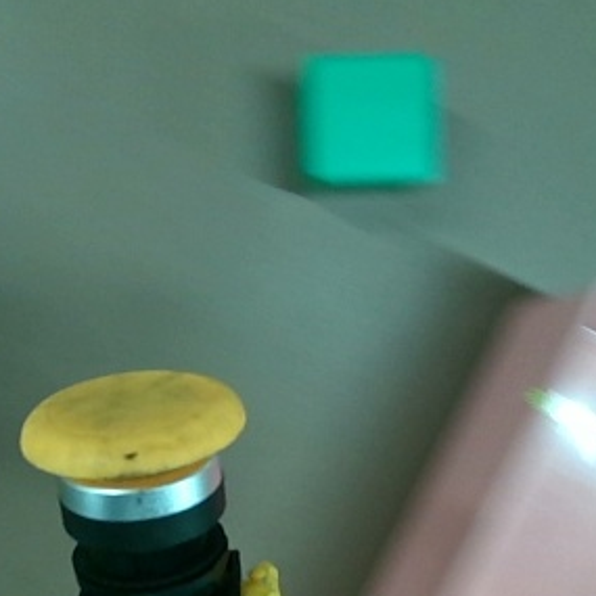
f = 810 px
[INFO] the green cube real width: 5 cm
